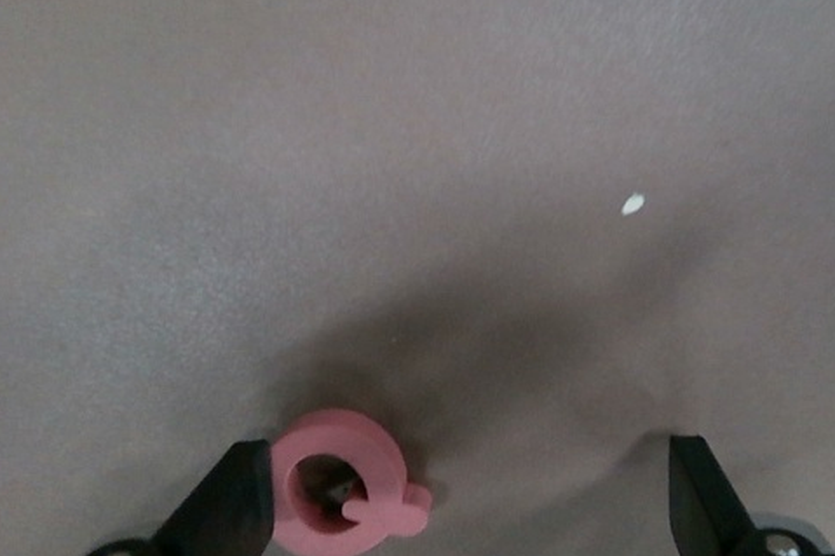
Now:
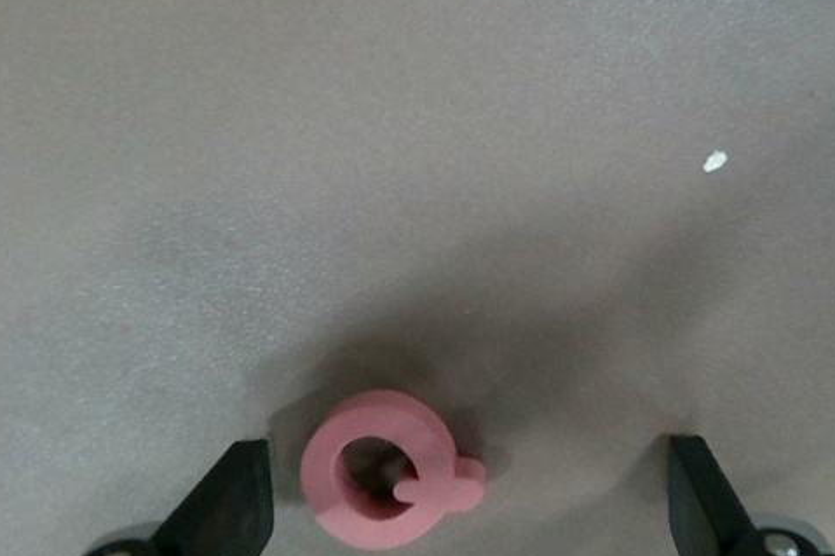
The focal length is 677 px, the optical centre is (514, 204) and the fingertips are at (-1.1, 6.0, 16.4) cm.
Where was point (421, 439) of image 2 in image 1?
[374, 460]
